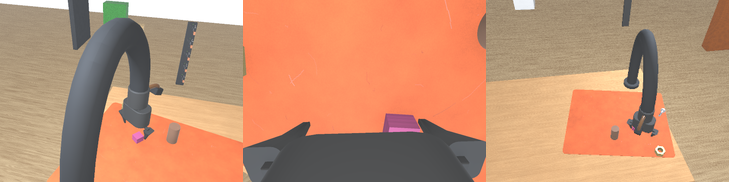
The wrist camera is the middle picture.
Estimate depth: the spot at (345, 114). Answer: approximately 14.6 centimetres
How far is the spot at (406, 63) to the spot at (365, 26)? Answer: approximately 4.3 centimetres
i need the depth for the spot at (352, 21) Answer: approximately 11.3 centimetres
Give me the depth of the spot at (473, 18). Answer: approximately 11.4 centimetres
